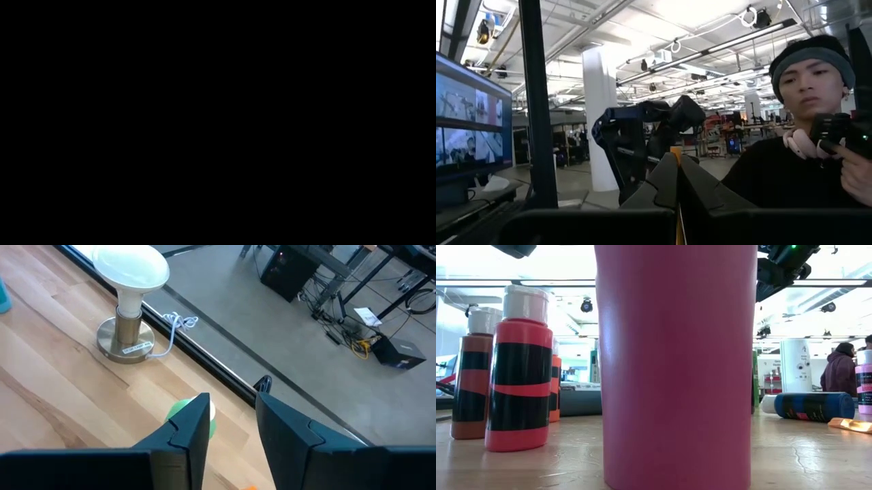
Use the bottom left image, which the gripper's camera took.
**Question:** Range to pixel column 207, row 360, in cm? Roughly is fine.
**Answer:** 43

**Question:** Range to pixel column 156, row 267, in cm? Roughly is fine.
**Answer:** 29

**Question:** Range to pixel column 119, row 314, in cm? Roughly is fine.
**Answer:** 34

